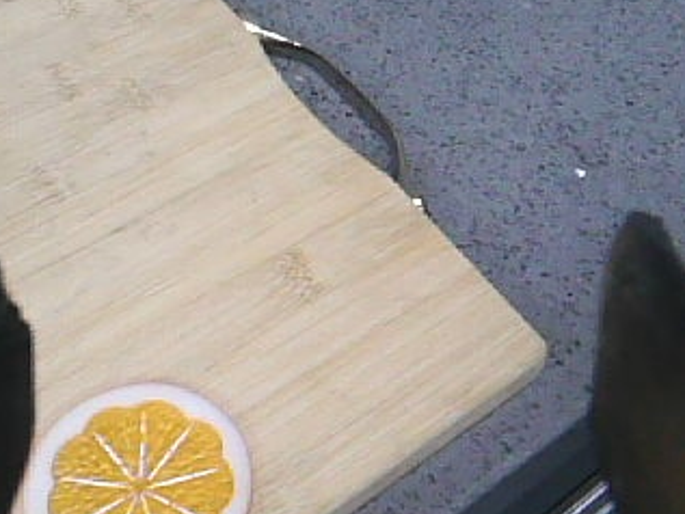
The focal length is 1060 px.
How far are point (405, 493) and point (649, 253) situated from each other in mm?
210

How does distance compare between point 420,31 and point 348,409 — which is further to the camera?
point 420,31

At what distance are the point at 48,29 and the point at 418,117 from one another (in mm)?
140

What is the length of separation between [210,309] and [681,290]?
23.1cm

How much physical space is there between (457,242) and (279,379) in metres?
0.084

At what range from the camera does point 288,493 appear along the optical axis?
0.293 m

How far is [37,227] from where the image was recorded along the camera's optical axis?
33.4 cm

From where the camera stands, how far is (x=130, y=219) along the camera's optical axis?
0.338m

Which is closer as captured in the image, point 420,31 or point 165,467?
point 165,467

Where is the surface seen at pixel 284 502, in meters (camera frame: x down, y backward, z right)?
(0.064, -0.292, -0.015)

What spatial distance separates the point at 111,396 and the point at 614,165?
0.195 meters

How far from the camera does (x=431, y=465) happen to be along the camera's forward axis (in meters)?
0.314

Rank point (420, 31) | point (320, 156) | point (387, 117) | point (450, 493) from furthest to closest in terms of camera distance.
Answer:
point (420, 31), point (387, 117), point (320, 156), point (450, 493)

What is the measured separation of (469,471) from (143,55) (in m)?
0.184

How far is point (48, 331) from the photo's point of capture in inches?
12.36

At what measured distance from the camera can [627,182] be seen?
37.9 centimetres

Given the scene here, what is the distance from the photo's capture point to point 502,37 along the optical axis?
418 millimetres

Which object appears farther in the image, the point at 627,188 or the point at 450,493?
the point at 627,188

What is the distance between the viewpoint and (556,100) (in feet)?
1.311

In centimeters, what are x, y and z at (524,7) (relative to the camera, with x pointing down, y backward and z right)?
(-10.3, -42.9, 7.5)

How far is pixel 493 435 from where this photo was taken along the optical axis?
0.321 metres

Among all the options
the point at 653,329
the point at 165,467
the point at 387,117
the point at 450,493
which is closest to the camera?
the point at 653,329

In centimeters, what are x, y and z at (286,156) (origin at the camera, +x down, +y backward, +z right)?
(-3.4, -35.6, -1.9)
